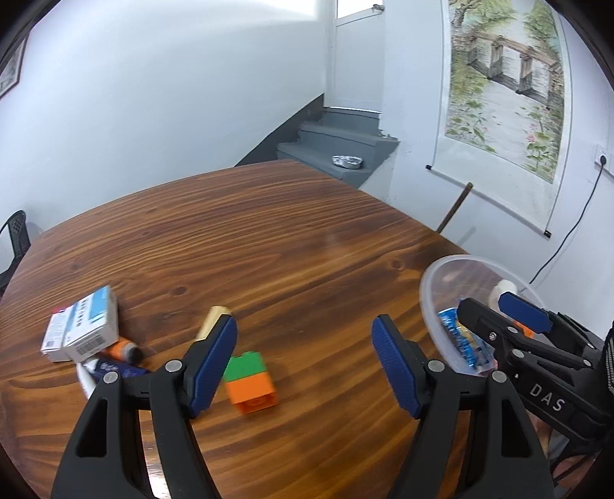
(1) From this vantage point, how far off is the point at 321,138? Answer in metres. Round it. Just the number.
Solution: 1.7
(2) From this vantage point, how far off is the point at 264,121? Answer in metres. Round it. Just the number.
Solution: 1.8
(3) From this vantage point, how far off is the point at 316,162? Answer in metres. Round it. Just the number.
Solution: 1.5
(4) From this vantage point, how far off is the point at 201,104? Answer in metres. Round it. Just the number.
Solution: 1.4
(5) From this vantage point, how far off is the point at 324,175? Answer in metres. Round it. Just the number.
Solution: 0.7
